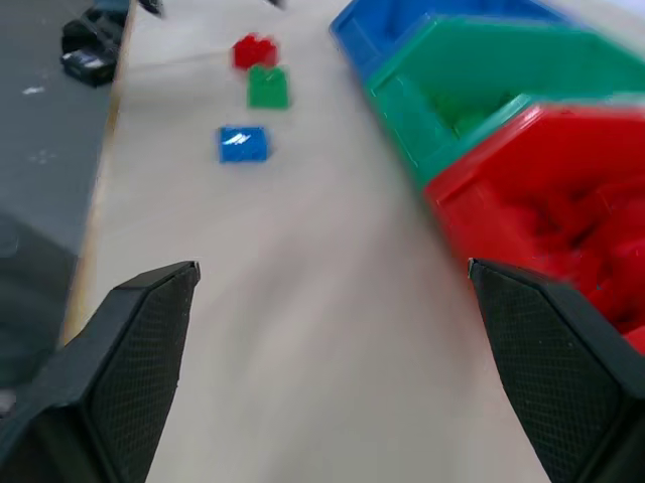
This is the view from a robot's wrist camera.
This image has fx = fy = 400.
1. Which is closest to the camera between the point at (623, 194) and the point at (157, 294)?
Pretty sure it's the point at (157, 294).
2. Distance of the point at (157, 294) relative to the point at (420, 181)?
Close to 6.9 inches.
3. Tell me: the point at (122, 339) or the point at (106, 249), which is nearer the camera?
It looks like the point at (122, 339) is nearer.
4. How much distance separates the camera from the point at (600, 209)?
Maybe 7.9 inches.
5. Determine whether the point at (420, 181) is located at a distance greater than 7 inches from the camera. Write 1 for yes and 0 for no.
1
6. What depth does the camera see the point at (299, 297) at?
Roughly 7.6 inches.
